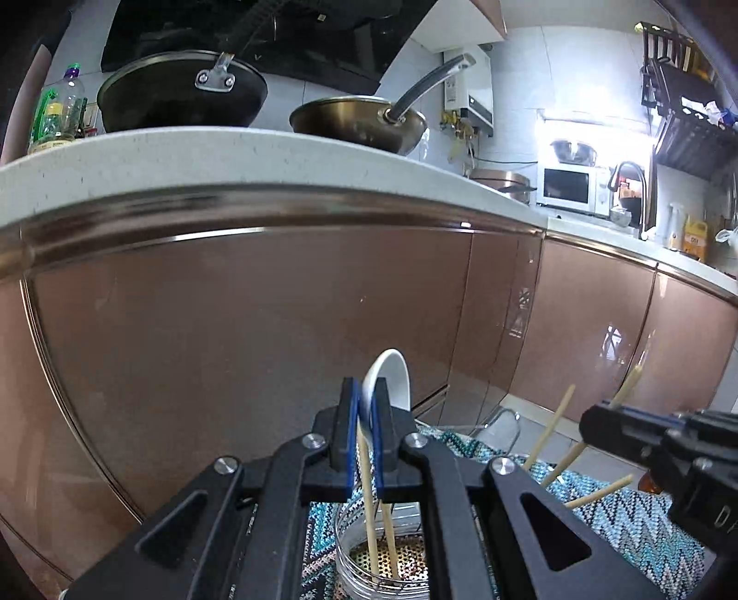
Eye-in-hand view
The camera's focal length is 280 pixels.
[request] From where the camera is, is point column 247, row 501 the more distant one compared to point column 262, row 433?
A. Yes B. No
[reply] B
[request] Quick one: depth of the white spoon located at column 392, row 379?
A. 12.6cm B. 6.5cm
[reply] A
[request] What is the depth value of point column 145, row 345?
A. 94.6cm B. 53.0cm C. 16.7cm D. 29.7cm
[reply] C
[request] Could you estimate how far point column 274, row 433 is from the camera?
A. 13.1cm B. 27.8cm
[reply] B
